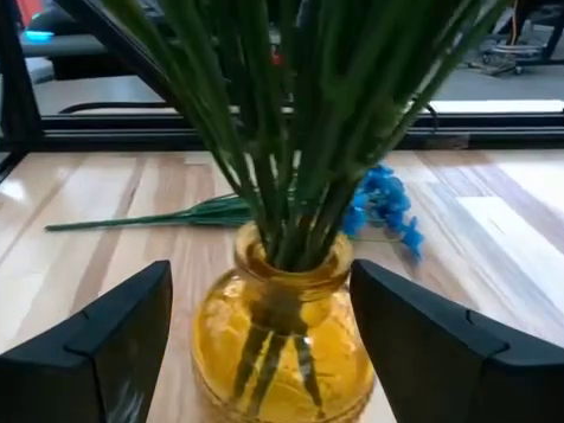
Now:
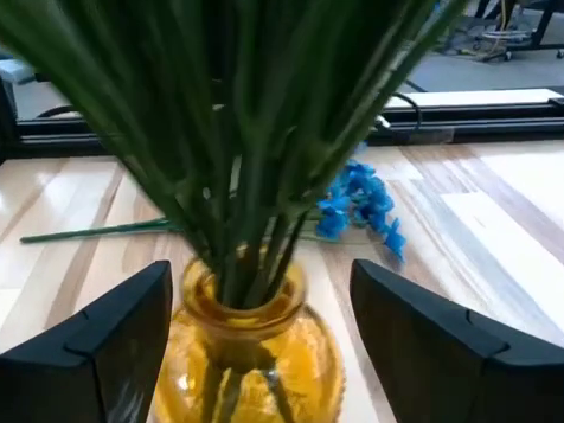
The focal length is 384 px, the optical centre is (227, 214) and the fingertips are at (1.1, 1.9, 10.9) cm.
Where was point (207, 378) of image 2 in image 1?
[249, 342]
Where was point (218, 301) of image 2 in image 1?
[270, 263]
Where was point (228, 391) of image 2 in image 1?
[268, 355]
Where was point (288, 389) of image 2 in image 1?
[316, 367]
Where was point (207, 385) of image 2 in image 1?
[248, 350]
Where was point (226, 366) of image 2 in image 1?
[270, 328]
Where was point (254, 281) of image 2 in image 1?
[305, 246]
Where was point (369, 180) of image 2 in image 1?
[387, 180]
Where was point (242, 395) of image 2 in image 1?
[281, 361]
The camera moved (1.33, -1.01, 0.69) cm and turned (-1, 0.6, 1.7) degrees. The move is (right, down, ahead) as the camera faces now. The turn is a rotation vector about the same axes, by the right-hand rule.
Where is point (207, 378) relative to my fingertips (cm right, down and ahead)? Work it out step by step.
In image 1: (249, 342)
Lens distortion: small
With the camera's turn undone = (249, 342) rotated by (1, -0.6, -1.7) degrees = (249, 334)
Parallax in y = 334 − 378 = -44 px
Pixels from centre = 334 − 214 = 120 px
Depth = (focal length × move down − pixels from centre × move ahead) ÷ parallax = (384 × (-1.01) − 120 × 0.69) ÷ (-44) = (-387.84 − 82.8) ÷ (-44) = -470.64 ÷ (-44) = 10.7 cm
Right of the camera = (x − centre x) × depth ÷ focal length = (207 − 227) × 10.7 ÷ 384 = -0.6 cm
Down from the camera = (y − centre y) × depth ÷ focal length = (378 − 214) × 10.7 ÷ 384 = 4.6 cm
From the fingertips = (right, down, depth) − fingertips = (-0.6, 4.6, 10.7) − (1.1, 1.9, 10.9) = (-1.7, 2.7, -0.2) cm
Would the fingertips close on that exact spot? no
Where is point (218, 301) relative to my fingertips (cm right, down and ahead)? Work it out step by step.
In image 1: (270, 263)
Lens distortion: small
With the camera's turn undone = (270, 263) rotated by (1, -0.6, -1.7) degrees = (267, 255)
Parallax in x = 267 − 218 = 49 px
Pixels from centre = 267 − 227 = 40 px
Depth = (focal length × move right − pixels from centre × move ahead) ÷ parallax = (384 × 1.33 − 40 × 0.69) ÷ 49 = (510.72 − 27.6) ÷ 49 = 483.12 ÷ 49 = 9.9 cm
Right of the camera = (x − centre x) × depth ÷ focal length = (218 − 227) × 9.9 ÷ 384 = -0.2 cm
Down from the camera = (y − centre y) × depth ÷ focal length = (301 − 214) × 9.9 ÷ 384 = 2.2 cm
From the fingertips = (right, down, depth) − fingertips = (-0.2, 2.2, 9.9) − (1.1, 1.9, 10.9) = (-1.3, 0.3, -1.0) cm
Would the fingertips close on that exact spot? yes
